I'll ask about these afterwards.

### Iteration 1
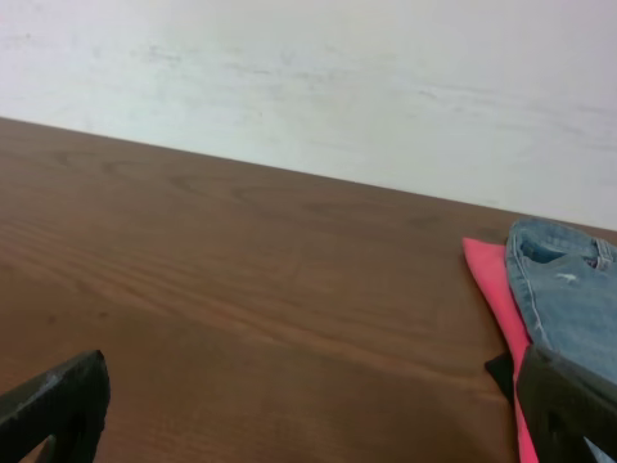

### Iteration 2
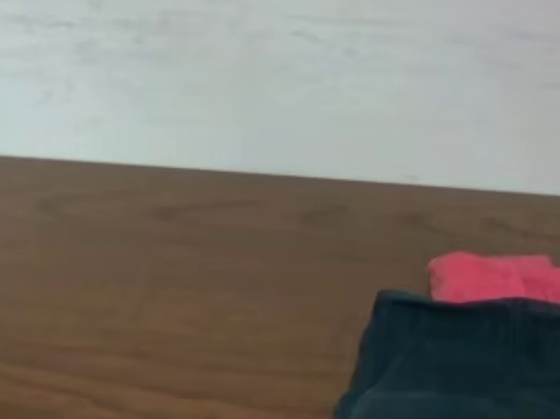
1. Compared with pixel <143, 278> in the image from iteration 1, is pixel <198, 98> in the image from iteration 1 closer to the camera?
no
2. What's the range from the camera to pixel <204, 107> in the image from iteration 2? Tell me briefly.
The camera is 23.5 inches from pixel <204, 107> in the image from iteration 2.
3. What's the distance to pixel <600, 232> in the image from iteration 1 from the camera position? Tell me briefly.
It's 21.5 inches away.
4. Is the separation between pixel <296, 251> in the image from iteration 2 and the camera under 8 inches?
no
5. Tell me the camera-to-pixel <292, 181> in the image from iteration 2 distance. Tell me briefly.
Its depth is about 23.9 inches.
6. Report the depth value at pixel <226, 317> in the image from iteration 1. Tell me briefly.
Around 13.8 inches.
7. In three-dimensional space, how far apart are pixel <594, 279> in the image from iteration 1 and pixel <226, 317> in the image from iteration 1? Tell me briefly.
Close to 13.6 inches.
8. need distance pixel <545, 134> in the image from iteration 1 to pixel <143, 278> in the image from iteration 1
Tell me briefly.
19.6 inches or so.
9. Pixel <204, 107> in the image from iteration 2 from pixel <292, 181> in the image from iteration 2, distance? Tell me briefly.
It's about 4.5 inches.
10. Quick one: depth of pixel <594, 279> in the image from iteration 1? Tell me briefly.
15.5 inches from the camera.
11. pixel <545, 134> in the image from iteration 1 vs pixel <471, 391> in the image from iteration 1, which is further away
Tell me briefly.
That's pixel <545, 134> in the image from iteration 1.
